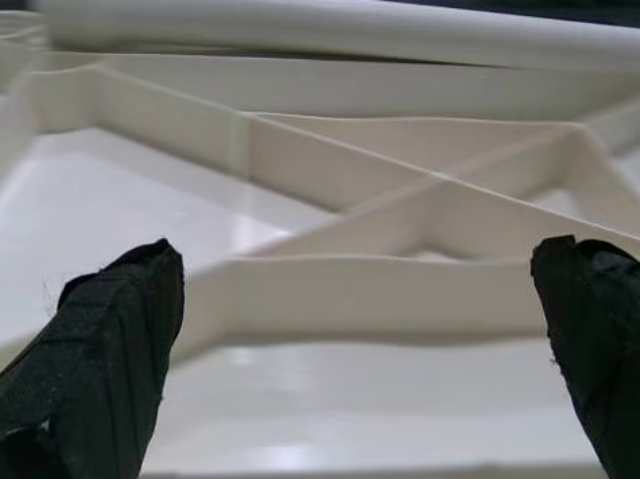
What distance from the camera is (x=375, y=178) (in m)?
0.243

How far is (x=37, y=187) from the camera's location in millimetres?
248

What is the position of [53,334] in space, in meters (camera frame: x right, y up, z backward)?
(-0.034, -0.012, -0.072)

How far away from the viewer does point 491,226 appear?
8.77 inches

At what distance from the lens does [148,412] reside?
0.087 m

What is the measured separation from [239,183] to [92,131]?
93mm

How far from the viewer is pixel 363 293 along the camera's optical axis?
18.6 centimetres

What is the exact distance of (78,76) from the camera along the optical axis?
292 mm

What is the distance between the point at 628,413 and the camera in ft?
0.252

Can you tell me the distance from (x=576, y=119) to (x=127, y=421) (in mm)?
313

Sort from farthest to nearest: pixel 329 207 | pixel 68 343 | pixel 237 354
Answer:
pixel 329 207 → pixel 237 354 → pixel 68 343

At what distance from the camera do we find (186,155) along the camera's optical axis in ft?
0.908

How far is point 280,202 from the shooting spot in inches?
9.99

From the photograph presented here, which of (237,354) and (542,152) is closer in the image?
(237,354)

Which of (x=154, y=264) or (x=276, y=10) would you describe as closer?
(x=154, y=264)

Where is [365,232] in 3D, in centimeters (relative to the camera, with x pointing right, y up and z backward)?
(1.8, 0.3, -21.8)

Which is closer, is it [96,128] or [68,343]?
[68,343]

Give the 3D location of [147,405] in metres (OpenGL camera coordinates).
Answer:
(-0.026, -0.025, -0.086)

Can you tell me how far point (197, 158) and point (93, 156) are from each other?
2.02 inches

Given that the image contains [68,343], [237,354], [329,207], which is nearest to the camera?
[68,343]

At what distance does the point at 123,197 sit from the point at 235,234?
5.8 centimetres

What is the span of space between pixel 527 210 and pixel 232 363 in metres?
0.126

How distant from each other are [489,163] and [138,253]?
0.676 ft
